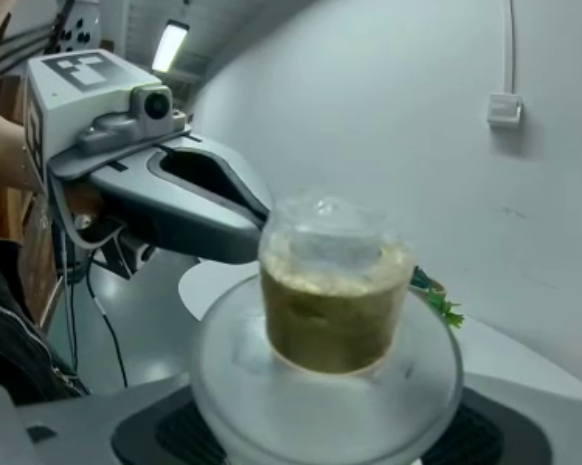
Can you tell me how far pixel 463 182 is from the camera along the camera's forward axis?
570 mm

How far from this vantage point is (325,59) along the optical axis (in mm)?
1076

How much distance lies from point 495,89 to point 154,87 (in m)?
0.809

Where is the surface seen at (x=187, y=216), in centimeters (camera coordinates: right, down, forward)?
(-4.9, -0.8, 10.8)

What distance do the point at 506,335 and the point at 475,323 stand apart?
0.095m

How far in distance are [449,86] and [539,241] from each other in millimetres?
540

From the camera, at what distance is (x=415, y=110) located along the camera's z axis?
27.39 inches

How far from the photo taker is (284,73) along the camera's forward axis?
136.8 centimetres

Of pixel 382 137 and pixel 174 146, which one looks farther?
pixel 382 137

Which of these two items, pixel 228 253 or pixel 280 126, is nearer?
pixel 228 253

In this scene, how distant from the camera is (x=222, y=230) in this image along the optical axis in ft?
0.363

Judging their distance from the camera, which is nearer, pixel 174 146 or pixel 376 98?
pixel 174 146

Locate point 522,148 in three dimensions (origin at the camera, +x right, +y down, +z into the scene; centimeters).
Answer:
(59.1, -24.0, 43.0)

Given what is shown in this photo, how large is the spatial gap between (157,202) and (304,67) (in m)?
1.447

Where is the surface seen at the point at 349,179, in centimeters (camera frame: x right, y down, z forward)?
(23.6, -22.1, 92.7)

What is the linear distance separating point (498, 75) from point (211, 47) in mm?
3203

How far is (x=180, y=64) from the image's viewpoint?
2930 mm

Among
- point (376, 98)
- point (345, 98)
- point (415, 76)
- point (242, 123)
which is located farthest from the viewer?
point (242, 123)

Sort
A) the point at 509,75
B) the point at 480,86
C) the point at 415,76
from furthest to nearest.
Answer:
1. the point at 415,76
2. the point at 480,86
3. the point at 509,75

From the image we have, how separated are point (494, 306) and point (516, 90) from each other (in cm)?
60.9

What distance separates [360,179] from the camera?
0.884 meters

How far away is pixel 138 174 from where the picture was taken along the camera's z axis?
11.8cm

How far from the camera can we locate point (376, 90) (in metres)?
0.826
